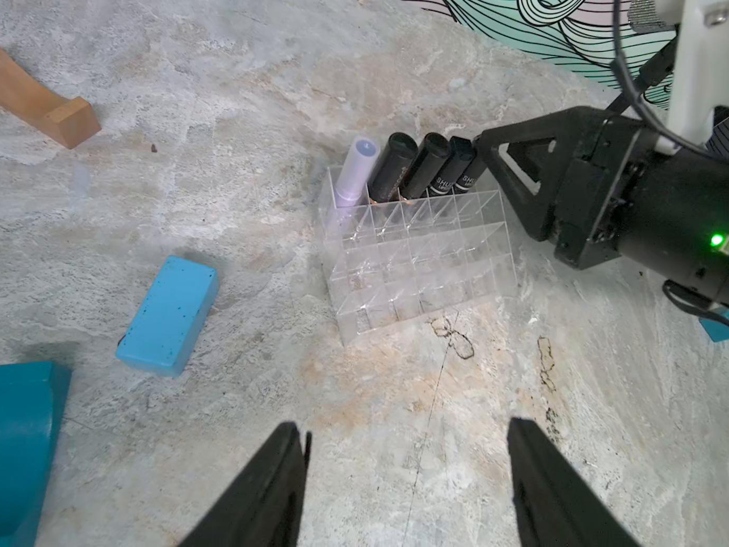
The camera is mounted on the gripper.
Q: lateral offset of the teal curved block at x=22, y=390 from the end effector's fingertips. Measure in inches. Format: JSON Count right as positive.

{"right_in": -7.1}

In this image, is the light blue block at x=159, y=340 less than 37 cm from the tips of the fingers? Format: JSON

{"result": true}

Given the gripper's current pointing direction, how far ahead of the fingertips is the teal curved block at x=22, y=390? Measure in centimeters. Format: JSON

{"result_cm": 5.5}

